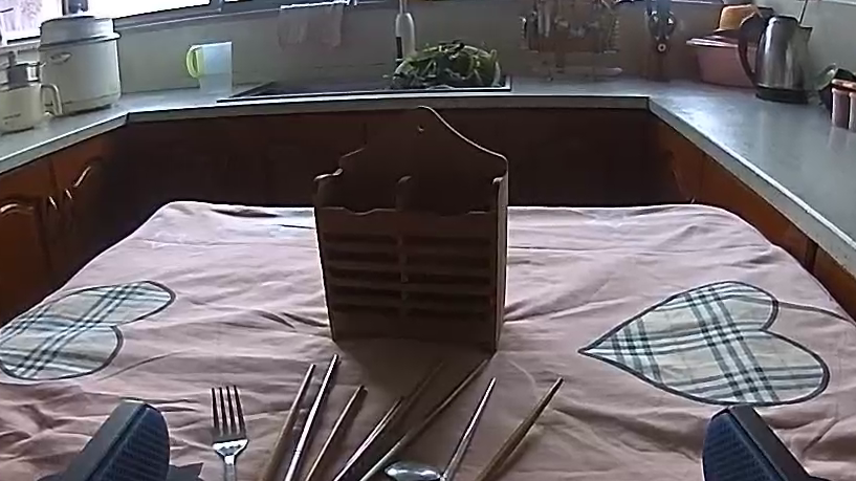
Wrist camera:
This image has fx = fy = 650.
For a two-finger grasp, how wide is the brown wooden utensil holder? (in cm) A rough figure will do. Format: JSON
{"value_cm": 15}
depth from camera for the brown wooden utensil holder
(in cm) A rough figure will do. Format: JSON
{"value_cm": 49}
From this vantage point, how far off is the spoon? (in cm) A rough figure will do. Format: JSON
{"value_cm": 36}
